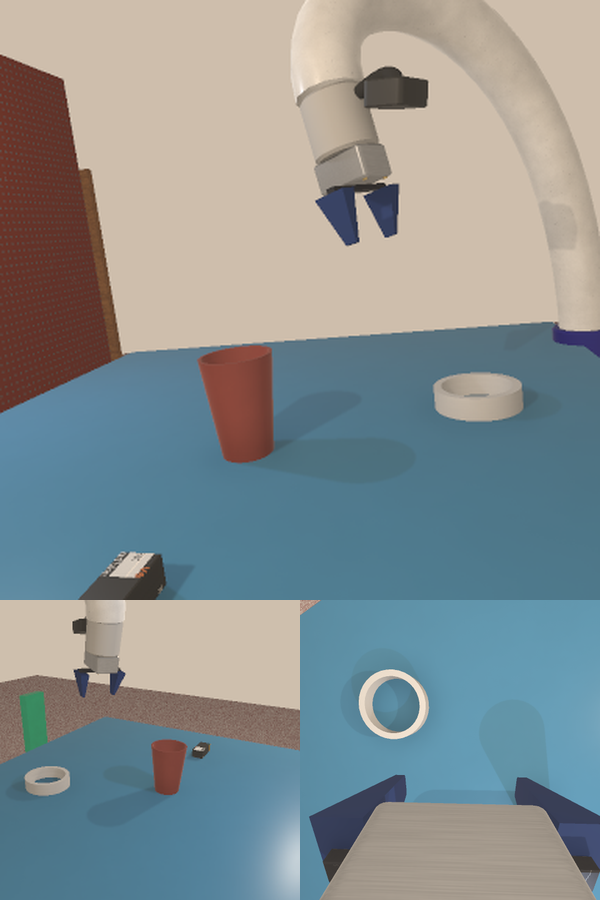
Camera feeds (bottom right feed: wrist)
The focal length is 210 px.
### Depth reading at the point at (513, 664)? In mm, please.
287 mm

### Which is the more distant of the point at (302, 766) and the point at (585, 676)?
The point at (302, 766)

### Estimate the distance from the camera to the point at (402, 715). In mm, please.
313 mm

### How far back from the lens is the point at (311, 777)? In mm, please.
344 mm

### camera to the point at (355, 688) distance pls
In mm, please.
312 mm

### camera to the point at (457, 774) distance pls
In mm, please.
322 mm

